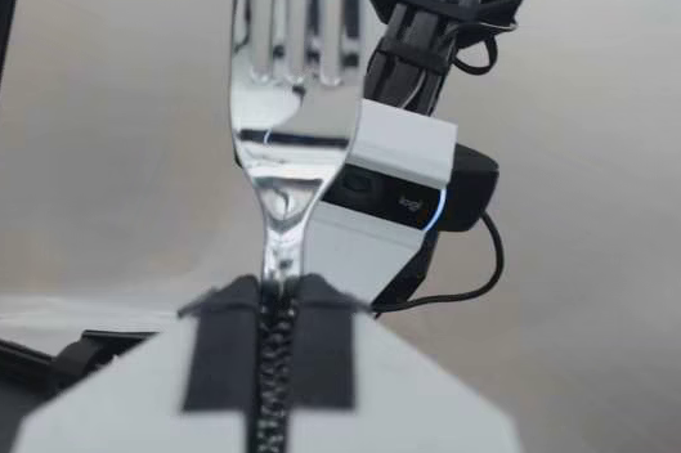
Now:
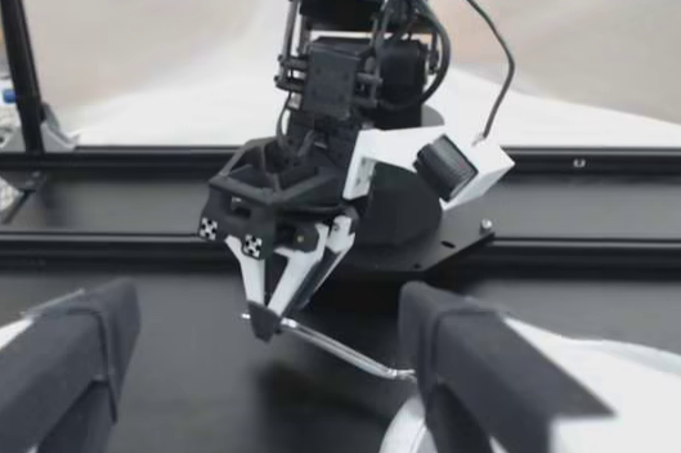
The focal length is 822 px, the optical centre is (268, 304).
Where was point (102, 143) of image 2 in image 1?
[8, 338]
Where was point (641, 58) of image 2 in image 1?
[542, 423]
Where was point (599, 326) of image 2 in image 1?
out of view
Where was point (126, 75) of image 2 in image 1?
[58, 279]
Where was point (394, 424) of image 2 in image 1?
out of view
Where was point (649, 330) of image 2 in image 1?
out of view
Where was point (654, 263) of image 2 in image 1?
out of view
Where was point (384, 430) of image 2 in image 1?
out of view
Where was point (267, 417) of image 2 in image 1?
out of view
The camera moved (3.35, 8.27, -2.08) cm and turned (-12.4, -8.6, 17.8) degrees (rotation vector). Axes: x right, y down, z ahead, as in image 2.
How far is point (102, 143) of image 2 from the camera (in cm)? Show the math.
Same point in image 1: (8, 338)
Lens distortion: small
With the camera's turn undone = (8, 338) rotated by (12.4, 8.6, -17.8) degrees = (131, 221)
Shift in y = 221 - 143 = 78 px
Pixels from centre = 221 - 304 = -83 px
Depth = (focal length * move down - pixels from centre * move ahead) / shift = (822 * 8.27 - (-83) * (-2.08)) / 78 = (6797.94 - 172.64) / 78 = 6625.3 / 78 = 84.9 cm
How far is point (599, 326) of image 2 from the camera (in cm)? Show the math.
Same point in image 1: out of view, so can't triangulate
Depth ≈ 57.4 cm
